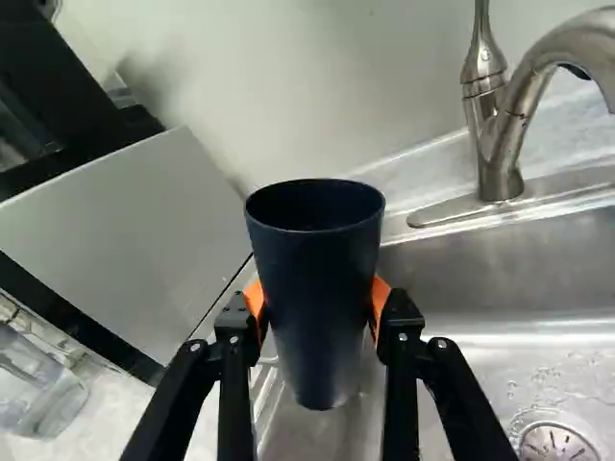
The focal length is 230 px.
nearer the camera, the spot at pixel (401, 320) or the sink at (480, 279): The spot at pixel (401, 320).
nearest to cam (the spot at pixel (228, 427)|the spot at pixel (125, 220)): The spot at pixel (228, 427).
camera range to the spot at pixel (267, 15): 36.7 cm.
